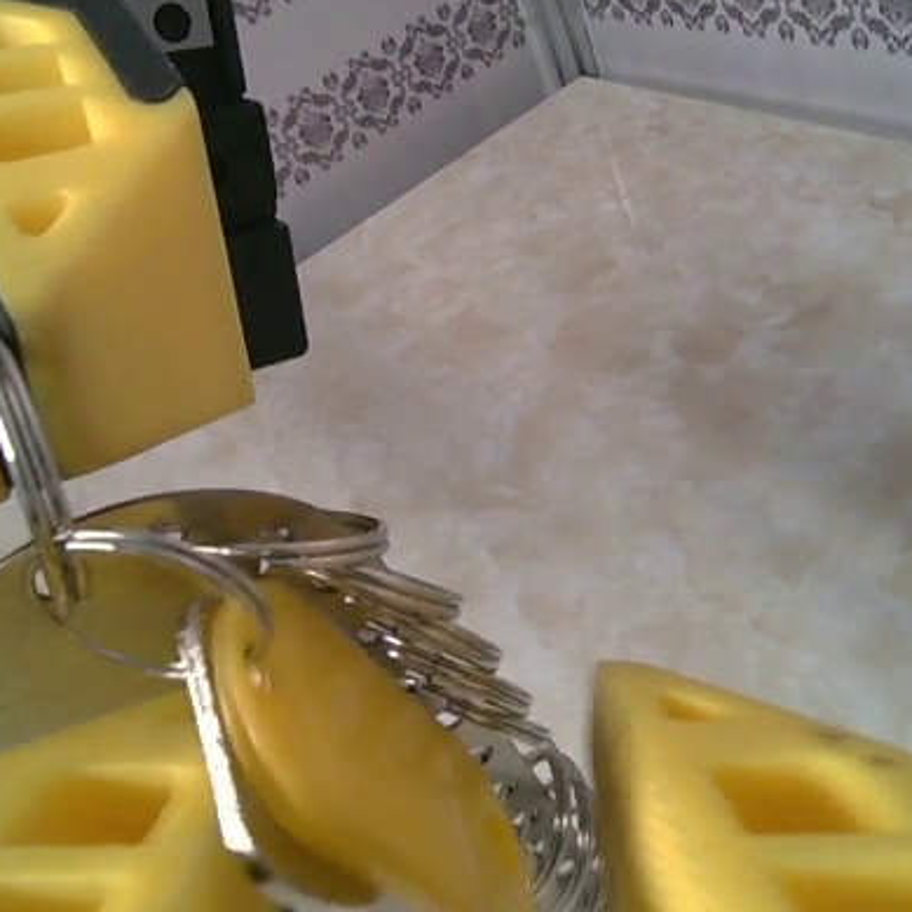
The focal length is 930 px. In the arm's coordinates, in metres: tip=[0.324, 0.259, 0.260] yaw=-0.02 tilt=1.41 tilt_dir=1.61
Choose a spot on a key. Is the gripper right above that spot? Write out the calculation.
Key: pixel (362, 760)
Going straight down, the gripper lands: below the picture
Gap right in the picture ≈ -0.001 m
Gap up in the picture ≈ -0.015 m (measured parallel to the ground, though from here the point appears above the landing spot)
Picture right, in the arm's axes = (cos(yaw), sin(yaw)) = (cos(-0.02), sin(-0.02)) = (1.000, -0.020)
Picture up, in the arm's axes = (-sin(yaw), cos(yaw)) = (0.020, 1.000)
Move = gap right * picture right + gap up * picture up = -0.001 * (1.000, -0.020) + (-0.015) * (0.020, 1.000) = (-0.001, -0.015) m
New position = tip + move = (0.324, 0.259) + (-0.001, -0.015) = (0.323, 0.244) m
Length of the move = sqrt((-0.001)^2 + (-0.015)^2) = 0.015 m
Lined up (within 0.02 m)? 0.015 < 0.02, so yes
